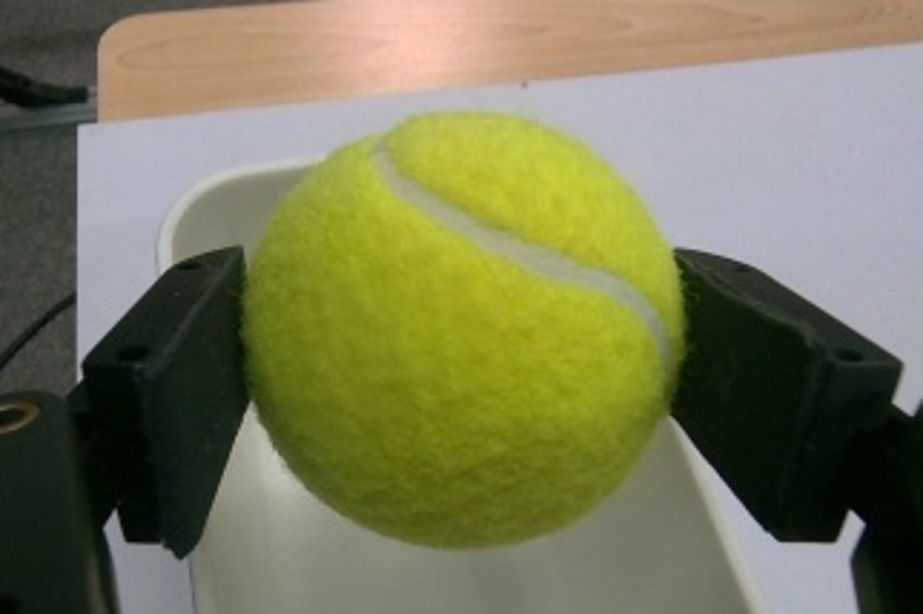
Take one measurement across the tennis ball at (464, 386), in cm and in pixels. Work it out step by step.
Real size ~ 5.3 cm
Endpoints: (464, 113), (464, 546)
Size in pixels = 546 - 113 = 433 px
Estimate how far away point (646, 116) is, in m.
0.295
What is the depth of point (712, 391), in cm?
9.3
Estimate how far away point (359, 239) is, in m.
0.068
